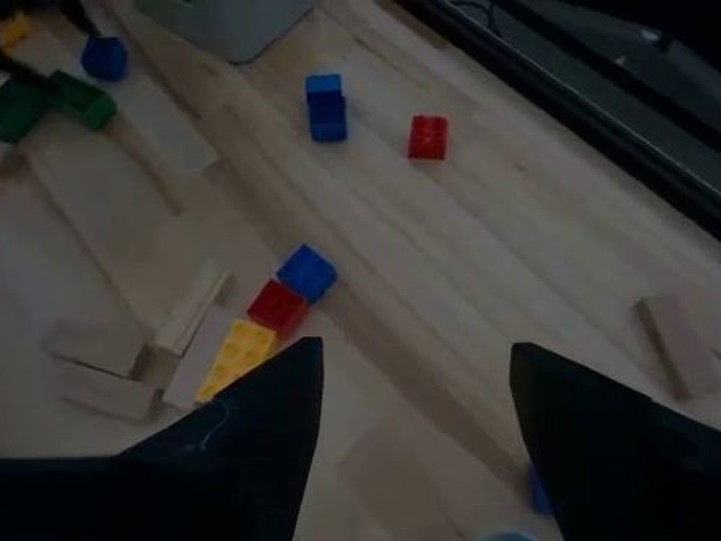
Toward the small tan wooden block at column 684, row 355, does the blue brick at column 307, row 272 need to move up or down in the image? down
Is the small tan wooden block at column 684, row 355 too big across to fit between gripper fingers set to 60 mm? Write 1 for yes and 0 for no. 0
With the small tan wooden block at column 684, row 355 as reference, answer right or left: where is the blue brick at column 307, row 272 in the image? left
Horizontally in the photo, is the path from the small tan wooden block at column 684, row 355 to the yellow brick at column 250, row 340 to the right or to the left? left
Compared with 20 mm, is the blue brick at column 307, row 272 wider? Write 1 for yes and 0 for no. 1
